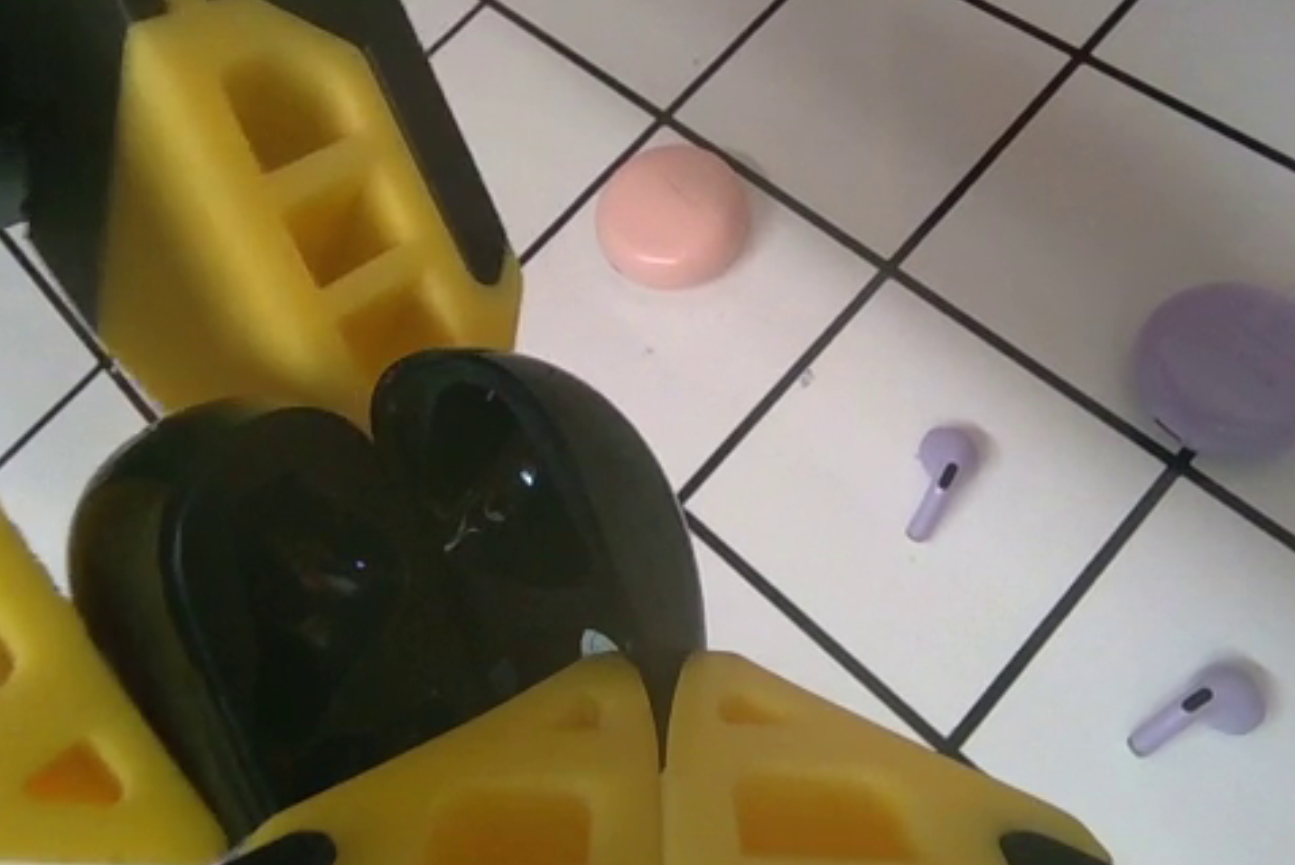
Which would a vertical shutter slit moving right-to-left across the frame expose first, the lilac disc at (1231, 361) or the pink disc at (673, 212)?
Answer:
The lilac disc
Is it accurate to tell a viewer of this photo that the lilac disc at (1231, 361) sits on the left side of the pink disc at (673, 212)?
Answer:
No
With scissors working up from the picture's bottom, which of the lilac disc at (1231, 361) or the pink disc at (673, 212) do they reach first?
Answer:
The lilac disc
